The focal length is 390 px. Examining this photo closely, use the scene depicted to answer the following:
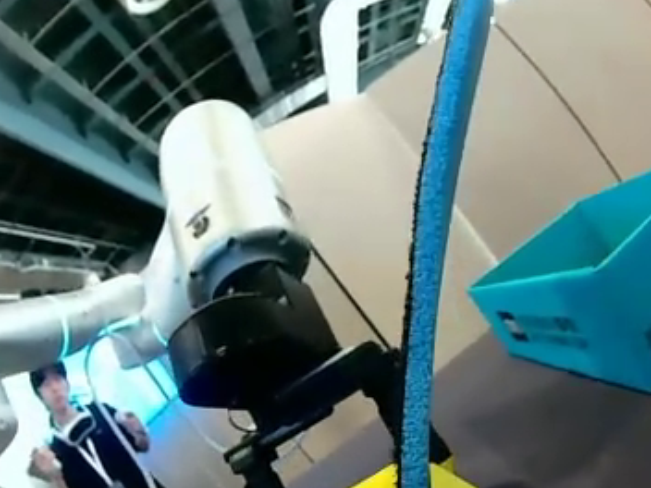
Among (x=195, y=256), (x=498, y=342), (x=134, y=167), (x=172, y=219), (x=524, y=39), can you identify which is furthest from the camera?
(x=134, y=167)

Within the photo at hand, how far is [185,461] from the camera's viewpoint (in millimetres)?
1692

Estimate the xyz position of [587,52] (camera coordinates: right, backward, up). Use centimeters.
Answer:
(117.1, -143.5, 103.0)

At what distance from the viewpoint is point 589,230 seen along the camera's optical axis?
2.031 ft

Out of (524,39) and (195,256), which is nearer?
(195,256)

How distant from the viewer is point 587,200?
59.5 cm

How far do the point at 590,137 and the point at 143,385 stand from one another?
8.357ft

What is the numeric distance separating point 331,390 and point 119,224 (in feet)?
22.940

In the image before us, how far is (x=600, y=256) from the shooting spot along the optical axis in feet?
2.009

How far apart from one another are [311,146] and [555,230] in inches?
51.76

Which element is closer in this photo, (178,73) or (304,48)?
(178,73)

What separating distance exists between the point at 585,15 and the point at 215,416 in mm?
2743

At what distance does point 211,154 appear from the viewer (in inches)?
11.41

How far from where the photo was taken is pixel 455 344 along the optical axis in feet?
5.188

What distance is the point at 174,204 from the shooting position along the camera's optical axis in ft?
0.921

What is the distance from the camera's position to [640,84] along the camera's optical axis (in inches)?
51.99

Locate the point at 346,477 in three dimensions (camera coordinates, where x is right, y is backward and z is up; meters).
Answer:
(0.022, -0.606, -0.413)

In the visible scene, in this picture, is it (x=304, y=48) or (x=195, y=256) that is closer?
(x=195, y=256)

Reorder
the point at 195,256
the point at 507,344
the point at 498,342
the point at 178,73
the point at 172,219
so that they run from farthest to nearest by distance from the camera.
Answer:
1. the point at 178,73
2. the point at 498,342
3. the point at 507,344
4. the point at 172,219
5. the point at 195,256

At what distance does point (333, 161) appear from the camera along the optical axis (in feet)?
5.817

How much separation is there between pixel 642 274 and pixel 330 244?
139.4 centimetres

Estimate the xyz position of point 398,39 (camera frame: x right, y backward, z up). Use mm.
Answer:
(987, -5789, 3448)

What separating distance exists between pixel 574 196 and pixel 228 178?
6.017 feet
